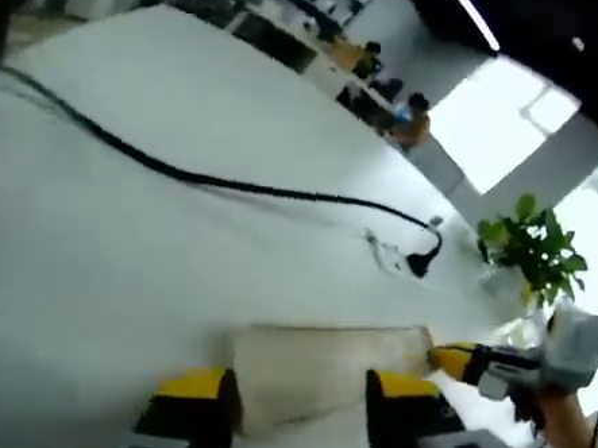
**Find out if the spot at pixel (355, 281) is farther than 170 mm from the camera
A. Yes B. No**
A.

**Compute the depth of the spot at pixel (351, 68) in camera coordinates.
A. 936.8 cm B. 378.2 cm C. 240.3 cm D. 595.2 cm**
C.

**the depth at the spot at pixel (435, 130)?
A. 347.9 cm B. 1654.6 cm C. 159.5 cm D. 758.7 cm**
A.

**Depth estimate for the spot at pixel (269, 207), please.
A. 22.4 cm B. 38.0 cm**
A.

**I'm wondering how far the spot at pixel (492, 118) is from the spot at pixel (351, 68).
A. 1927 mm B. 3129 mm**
A.

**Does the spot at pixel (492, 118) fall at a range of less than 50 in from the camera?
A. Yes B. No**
B.

